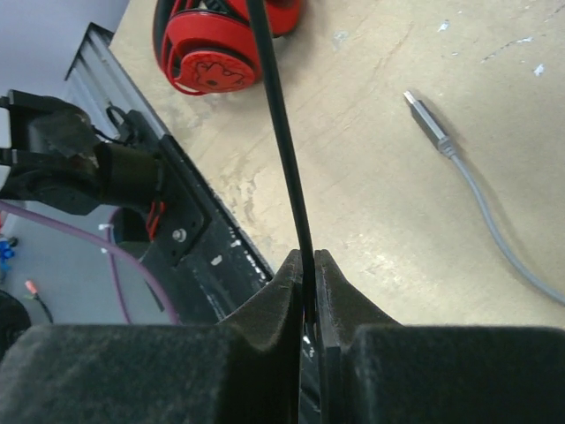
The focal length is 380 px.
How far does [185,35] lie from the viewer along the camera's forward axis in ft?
0.989

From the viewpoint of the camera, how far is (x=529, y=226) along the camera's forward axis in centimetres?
21.3

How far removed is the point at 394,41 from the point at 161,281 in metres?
0.320

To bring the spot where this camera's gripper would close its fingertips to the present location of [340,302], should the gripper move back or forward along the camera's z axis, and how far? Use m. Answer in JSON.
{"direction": "back", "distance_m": 0.058}

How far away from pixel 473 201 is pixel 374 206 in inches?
2.71

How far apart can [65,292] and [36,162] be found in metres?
0.307

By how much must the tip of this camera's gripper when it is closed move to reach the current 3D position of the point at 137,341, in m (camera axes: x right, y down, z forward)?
(-0.023, -0.006, -0.115)

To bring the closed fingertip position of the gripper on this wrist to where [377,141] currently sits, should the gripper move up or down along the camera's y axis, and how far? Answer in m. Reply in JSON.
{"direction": "up", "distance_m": 0.070}

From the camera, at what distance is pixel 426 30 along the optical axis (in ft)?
0.864

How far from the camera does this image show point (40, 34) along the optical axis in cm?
55.1

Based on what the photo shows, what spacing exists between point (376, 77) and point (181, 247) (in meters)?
0.245

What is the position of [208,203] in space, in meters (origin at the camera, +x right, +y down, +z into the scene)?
(-0.072, -0.008, 0.387)

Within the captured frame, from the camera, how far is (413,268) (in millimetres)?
255

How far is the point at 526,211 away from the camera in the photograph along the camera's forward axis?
0.705 ft

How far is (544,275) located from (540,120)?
9.1 cm

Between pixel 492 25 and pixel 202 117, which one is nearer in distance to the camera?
pixel 492 25

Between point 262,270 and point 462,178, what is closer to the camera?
point 462,178

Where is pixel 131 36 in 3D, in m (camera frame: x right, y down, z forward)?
(-0.196, -0.227, 0.515)

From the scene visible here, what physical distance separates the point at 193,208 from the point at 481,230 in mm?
264

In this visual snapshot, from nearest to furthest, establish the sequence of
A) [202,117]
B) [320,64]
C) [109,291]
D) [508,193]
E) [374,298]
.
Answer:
[508,193] → [374,298] → [320,64] → [202,117] → [109,291]

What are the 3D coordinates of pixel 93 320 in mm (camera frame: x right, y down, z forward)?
(-238, 137, 498)

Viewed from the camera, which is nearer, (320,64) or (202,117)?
(320,64)

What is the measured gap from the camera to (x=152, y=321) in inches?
16.62

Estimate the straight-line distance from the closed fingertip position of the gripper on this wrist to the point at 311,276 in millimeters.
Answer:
25

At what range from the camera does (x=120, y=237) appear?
0.450 meters

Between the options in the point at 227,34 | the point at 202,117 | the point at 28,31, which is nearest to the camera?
the point at 227,34

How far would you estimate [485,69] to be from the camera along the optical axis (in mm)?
236
